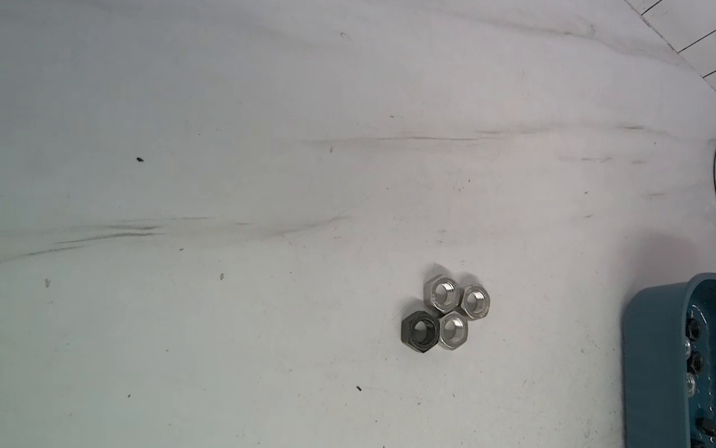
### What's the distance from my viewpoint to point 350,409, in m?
0.235 m

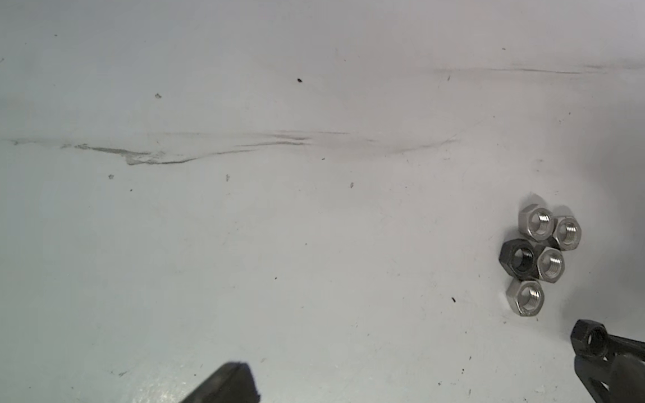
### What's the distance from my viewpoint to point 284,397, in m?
0.246 m

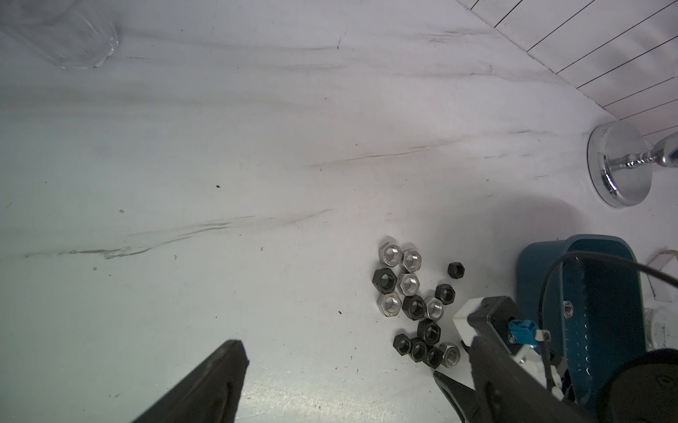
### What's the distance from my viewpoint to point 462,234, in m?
0.311 m

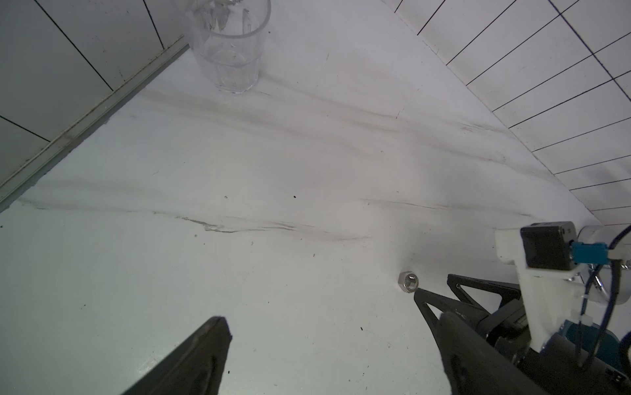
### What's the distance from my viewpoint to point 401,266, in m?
0.304 m

